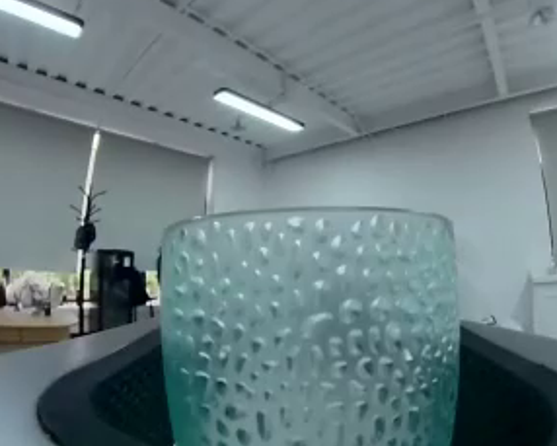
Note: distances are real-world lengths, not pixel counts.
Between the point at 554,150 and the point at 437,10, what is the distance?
1973 mm

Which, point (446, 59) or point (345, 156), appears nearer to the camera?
point (446, 59)

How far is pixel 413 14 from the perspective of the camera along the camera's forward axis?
171.6cm

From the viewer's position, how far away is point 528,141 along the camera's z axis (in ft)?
7.798

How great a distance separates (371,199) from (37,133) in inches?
162.64

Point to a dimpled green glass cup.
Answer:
(308,406)

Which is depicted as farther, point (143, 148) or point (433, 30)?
point (143, 148)

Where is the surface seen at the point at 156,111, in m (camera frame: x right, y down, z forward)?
(-1.625, -1.408, 3.563)

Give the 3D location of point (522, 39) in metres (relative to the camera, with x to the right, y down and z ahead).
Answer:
(2.132, -1.547, 1.733)

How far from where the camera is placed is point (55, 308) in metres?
2.675

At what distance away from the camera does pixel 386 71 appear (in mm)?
2488

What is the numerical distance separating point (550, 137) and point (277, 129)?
11.364 feet

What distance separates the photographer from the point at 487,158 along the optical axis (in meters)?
2.682

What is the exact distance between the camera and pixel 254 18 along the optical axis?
191.1 cm

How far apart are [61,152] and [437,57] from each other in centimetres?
418.3

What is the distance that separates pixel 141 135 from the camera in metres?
3.543

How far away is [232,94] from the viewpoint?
246.8 centimetres

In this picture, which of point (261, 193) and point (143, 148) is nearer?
point (143, 148)
